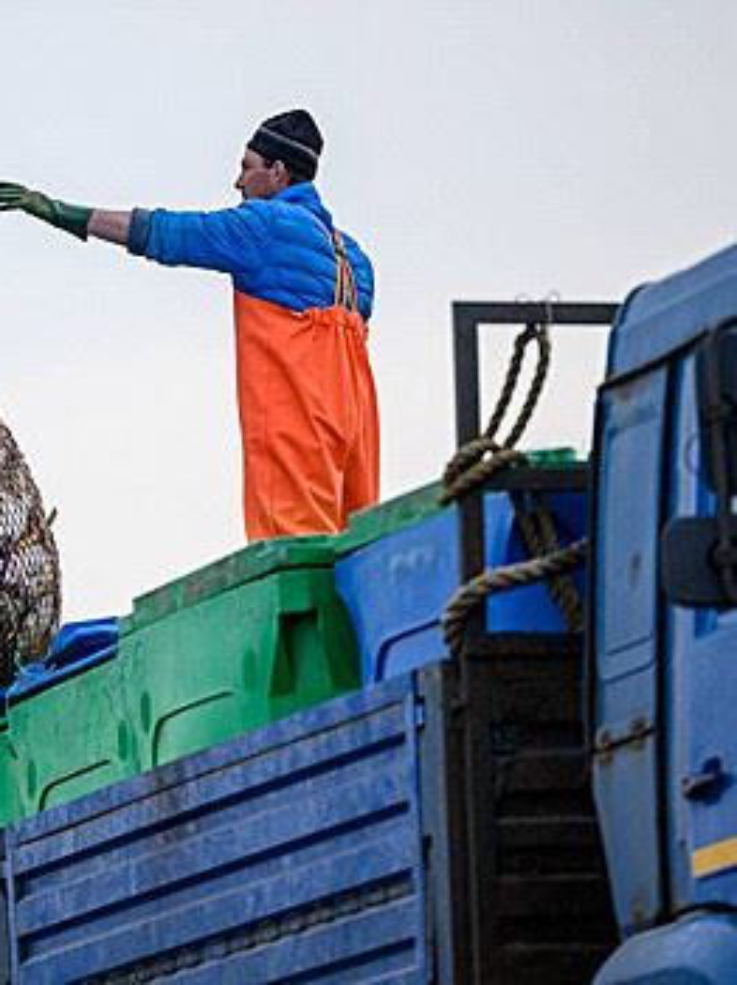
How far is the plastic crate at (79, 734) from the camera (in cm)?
1629.4
